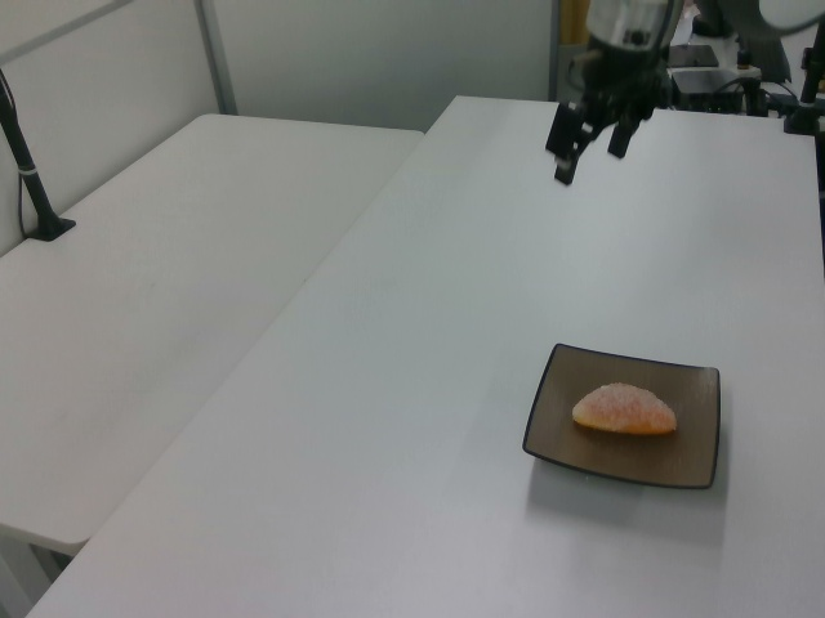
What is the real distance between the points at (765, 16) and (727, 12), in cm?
3.4
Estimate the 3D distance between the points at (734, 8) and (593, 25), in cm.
14.7
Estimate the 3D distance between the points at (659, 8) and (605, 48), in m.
0.08
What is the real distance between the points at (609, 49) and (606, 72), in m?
0.03
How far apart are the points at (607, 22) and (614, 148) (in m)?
0.20
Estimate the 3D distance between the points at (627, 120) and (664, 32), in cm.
13.4
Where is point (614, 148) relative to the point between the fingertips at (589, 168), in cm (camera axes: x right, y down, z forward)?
3.3, -2.6, 1.6
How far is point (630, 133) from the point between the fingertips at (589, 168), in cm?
6.0
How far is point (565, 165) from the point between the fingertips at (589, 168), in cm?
6.3
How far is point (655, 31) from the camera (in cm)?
75.1
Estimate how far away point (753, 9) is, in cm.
65.1
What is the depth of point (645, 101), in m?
0.89
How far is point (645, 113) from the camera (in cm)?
89.8
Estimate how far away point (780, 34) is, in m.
0.67
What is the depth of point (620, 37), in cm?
75.8
